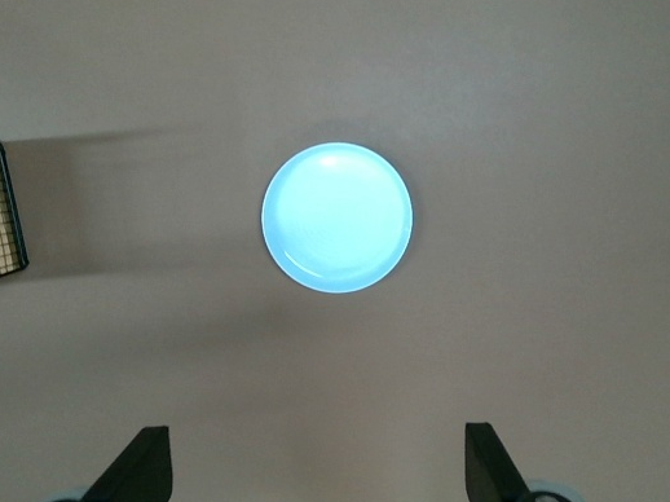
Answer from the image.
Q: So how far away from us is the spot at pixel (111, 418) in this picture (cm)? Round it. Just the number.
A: 68
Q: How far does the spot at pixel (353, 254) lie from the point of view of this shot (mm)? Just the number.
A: 631
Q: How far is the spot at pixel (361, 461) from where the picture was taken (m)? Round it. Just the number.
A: 0.68
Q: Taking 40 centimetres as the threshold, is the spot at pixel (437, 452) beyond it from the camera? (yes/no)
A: Yes.
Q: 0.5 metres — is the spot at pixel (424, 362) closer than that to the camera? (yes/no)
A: No.
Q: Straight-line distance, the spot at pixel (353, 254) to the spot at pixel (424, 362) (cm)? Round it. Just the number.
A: 17
